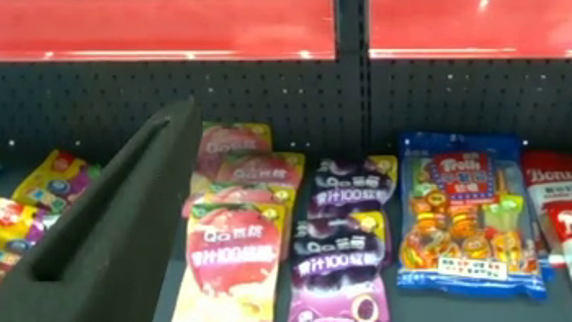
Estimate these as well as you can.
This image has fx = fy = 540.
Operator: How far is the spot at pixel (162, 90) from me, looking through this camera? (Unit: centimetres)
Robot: 72.9 centimeters
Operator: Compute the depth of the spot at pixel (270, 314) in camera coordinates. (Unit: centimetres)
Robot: 59.0 centimeters
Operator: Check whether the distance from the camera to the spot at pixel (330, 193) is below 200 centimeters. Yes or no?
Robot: Yes
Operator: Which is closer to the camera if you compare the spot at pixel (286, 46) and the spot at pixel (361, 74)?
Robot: The spot at pixel (286, 46)
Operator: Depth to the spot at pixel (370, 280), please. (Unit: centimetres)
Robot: 59.0 centimeters
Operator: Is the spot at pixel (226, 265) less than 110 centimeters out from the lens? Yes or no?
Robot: Yes
